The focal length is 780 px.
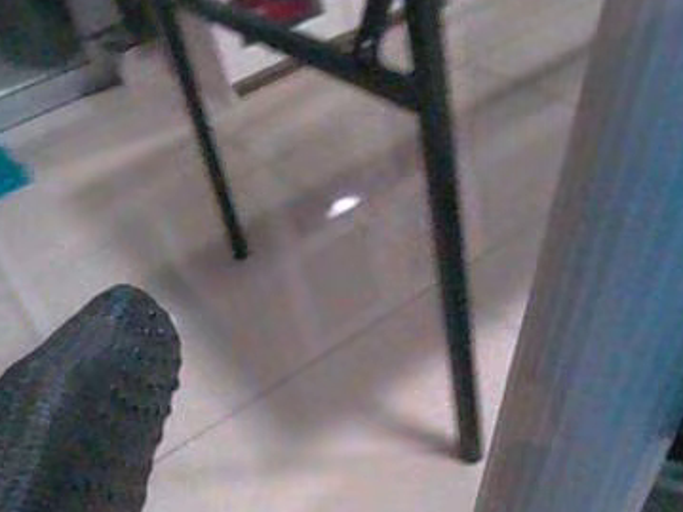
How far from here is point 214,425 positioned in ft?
3.43

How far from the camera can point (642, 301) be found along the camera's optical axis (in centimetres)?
7.5

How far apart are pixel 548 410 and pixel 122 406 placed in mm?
47

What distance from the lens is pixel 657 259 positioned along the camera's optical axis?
0.07 m

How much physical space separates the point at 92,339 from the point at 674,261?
6.1cm

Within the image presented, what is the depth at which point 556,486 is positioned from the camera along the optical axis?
0.09 meters

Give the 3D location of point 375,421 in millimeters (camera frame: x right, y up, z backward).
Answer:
(43, -218, -1000)

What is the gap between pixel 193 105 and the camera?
117.6 centimetres

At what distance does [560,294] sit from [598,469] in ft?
0.07

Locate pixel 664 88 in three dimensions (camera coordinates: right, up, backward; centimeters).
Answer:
(2.9, 1.5, -6.7)

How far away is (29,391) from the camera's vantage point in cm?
7.3

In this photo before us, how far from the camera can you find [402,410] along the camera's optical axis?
3.314ft

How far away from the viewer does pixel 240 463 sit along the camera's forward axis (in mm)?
985

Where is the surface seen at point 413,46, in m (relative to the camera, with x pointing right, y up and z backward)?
(0.061, 0.179, -0.659)

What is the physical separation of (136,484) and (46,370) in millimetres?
15

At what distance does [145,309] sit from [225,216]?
1.19 m

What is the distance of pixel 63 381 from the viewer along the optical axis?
0.247ft
